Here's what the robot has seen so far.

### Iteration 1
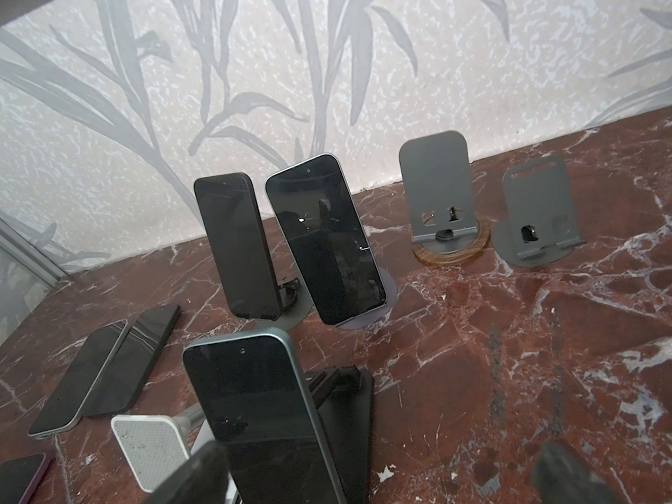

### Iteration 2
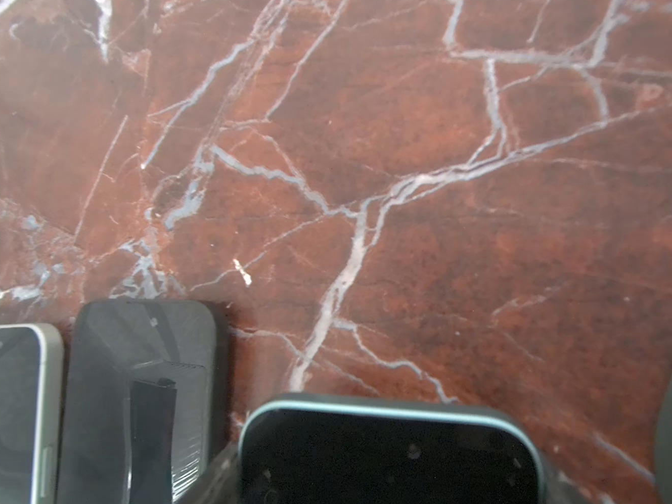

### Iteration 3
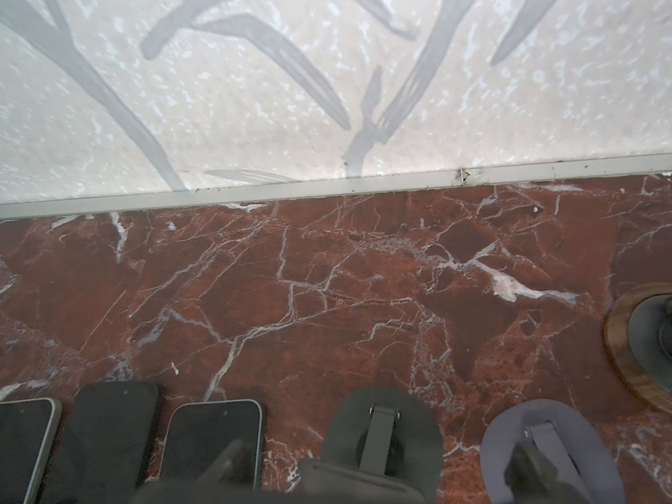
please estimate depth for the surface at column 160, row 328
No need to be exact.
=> It's roughly 32 centimetres from the lens.
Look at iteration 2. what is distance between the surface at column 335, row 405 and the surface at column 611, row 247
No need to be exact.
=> It comes to 9 centimetres.
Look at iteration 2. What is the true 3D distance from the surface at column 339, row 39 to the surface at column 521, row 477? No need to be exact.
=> They're about 14 centimetres apart.
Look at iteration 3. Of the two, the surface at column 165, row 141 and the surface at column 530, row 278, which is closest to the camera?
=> It looks like the surface at column 530, row 278 is nearer.
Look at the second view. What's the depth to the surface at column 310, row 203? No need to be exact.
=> Approximately 13 centimetres.
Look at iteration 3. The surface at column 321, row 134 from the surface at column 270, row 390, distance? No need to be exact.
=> Around 22 centimetres, point to point.
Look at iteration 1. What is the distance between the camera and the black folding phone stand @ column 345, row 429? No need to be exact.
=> About 29 centimetres from the camera.
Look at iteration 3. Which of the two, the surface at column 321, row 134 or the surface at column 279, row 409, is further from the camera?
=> The surface at column 321, row 134, I'd say.
